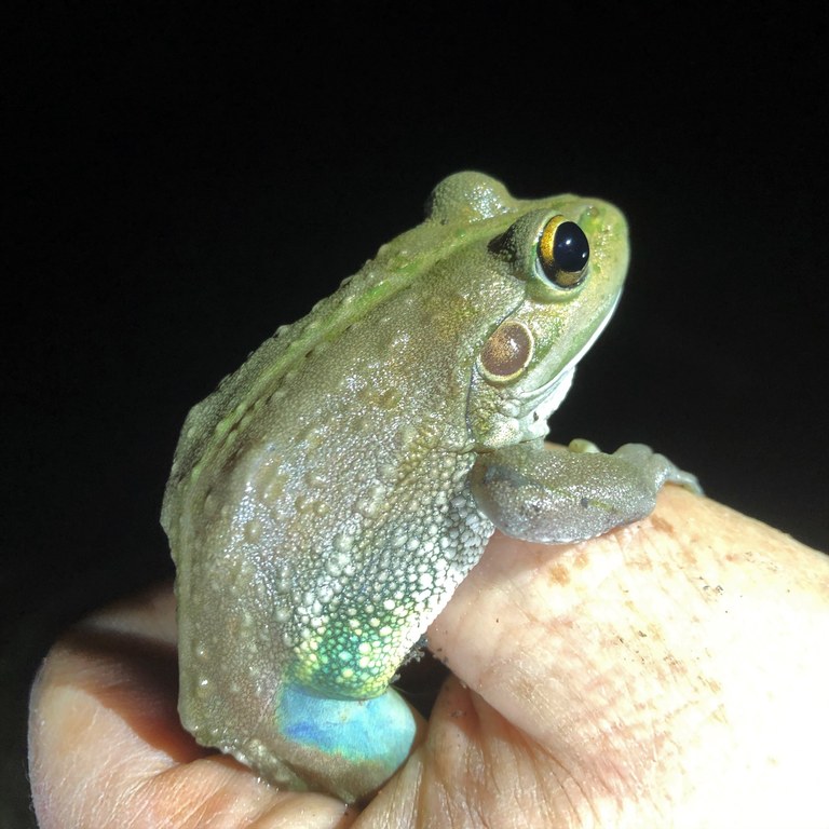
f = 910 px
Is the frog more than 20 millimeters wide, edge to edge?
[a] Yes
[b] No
a
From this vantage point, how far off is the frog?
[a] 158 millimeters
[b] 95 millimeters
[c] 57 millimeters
b
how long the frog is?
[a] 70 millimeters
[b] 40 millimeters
a
